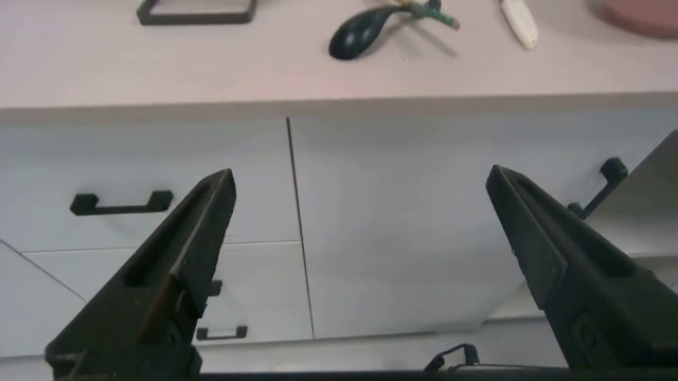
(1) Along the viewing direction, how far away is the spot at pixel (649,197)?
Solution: About 28.4 inches
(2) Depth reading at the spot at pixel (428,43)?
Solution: About 12.9 inches
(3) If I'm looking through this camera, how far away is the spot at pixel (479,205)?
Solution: About 16.7 inches
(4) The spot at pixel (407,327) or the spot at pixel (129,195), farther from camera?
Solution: The spot at pixel (407,327)
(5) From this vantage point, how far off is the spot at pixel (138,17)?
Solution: About 13.6 inches
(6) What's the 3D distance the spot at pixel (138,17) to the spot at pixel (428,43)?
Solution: About 11.5 inches
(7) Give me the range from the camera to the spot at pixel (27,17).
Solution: About 13.5 inches
